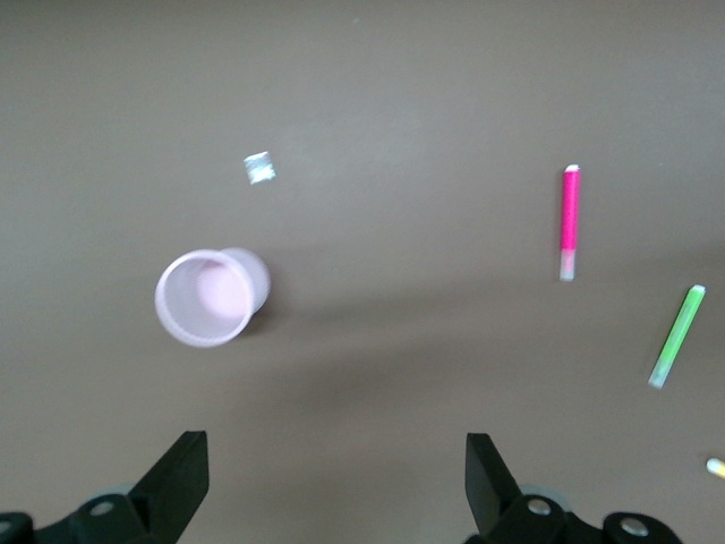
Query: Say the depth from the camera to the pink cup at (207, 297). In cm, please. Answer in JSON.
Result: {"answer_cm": 49.5}
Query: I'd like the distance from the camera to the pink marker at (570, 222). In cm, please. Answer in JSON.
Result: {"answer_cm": 50.0}
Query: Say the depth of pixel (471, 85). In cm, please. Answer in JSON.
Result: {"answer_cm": 47.8}
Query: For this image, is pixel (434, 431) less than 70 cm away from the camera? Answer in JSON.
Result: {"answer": true}
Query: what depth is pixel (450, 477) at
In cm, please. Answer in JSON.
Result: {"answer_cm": 55.1}
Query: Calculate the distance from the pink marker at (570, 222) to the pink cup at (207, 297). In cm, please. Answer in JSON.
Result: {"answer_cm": 42.1}
